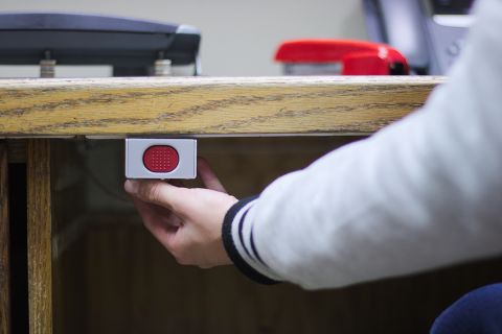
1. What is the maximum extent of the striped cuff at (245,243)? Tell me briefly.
Roughly 7.9 centimetres at its longest.
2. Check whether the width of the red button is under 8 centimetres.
yes
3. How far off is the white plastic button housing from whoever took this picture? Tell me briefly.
Somewhere near 93.5 centimetres.
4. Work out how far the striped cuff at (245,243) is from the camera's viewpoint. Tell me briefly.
The striped cuff at (245,243) sits about 84.3 centimetres away.
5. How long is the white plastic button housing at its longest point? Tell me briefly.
I'd put the white plastic button housing at 7.3 centimetres.
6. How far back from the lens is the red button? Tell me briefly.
It's roughly 93.5 centimetres from the lens.
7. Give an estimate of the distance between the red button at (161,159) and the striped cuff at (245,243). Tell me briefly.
It's about 15.0 centimetres.
